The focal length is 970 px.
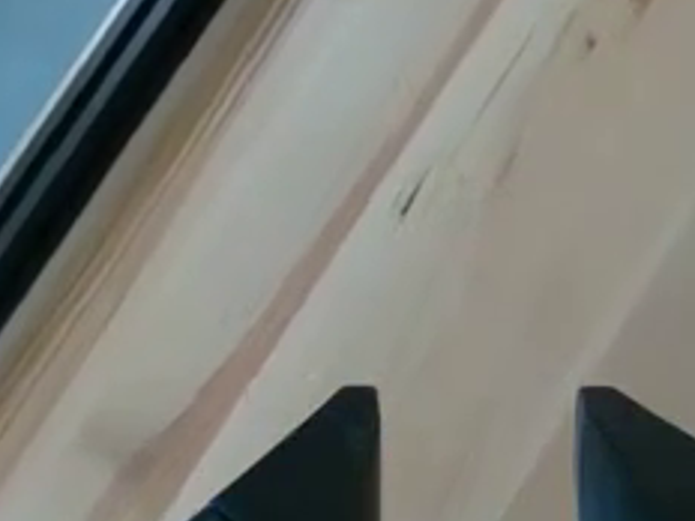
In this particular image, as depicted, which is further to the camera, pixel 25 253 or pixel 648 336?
pixel 25 253

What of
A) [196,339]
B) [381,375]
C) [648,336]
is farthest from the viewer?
[196,339]

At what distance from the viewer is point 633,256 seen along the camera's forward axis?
0.879 ft

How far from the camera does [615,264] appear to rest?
0.270 m

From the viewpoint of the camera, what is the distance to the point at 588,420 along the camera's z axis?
9.4cm

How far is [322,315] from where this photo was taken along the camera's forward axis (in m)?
0.300

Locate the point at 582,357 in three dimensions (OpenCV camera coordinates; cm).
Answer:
(6.5, 2.7, 26.5)

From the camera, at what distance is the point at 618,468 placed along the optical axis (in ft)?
0.276

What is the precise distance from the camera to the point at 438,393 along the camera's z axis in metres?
0.277

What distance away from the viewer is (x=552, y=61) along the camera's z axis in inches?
11.69

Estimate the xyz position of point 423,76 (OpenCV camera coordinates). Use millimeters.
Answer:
(25, -59, 313)

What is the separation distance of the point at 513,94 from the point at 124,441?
0.165 metres

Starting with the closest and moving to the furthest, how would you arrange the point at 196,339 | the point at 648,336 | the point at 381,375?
the point at 648,336, the point at 381,375, the point at 196,339

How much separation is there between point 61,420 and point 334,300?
0.102 m

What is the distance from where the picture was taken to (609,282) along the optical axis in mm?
268

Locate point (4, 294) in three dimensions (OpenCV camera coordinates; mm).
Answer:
(-118, 12, 342)

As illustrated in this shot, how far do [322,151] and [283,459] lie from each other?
0.790 ft

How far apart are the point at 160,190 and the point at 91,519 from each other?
111mm

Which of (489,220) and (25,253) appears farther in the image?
(25,253)

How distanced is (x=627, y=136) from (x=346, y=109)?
0.092m

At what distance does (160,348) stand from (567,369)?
13.2 centimetres

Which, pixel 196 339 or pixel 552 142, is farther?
pixel 196 339

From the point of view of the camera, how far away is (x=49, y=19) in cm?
165.7
